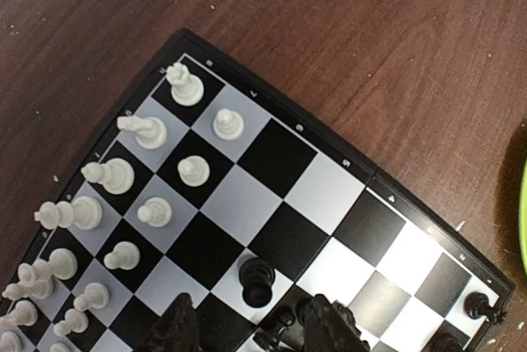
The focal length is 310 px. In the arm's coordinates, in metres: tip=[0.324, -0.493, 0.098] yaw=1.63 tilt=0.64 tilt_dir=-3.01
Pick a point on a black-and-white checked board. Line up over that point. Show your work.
Black-and-white checked board: at (313, 186)
Spot straight below the gripper: (254, 293)
Error right in the image ≈ 0.030 m
Error up in the image ≈ 0.047 m
Image right, in the arm's axes = (cos(yaw), sin(yaw)) = (cos(1.63), sin(1.63)) = (-0.059, 0.998)
Image up, in the arm's axes = (-sin(yaw), cos(yaw)) = (-0.998, -0.059)
Move = error right · image right + error up · image up = 0.030 · (-0.059, 0.998) + 0.047 · (-0.998, -0.059) = (-0.049, 0.027) m
Target = tip + move = (0.324, -0.493) + (-0.049, 0.027) = (0.275, -0.466) m
Distance to move = √((-0.049)² + 0.027²) = 0.056 m
Already lined up (within 0.02 m)? 0.056 ≥ 0.02, so no
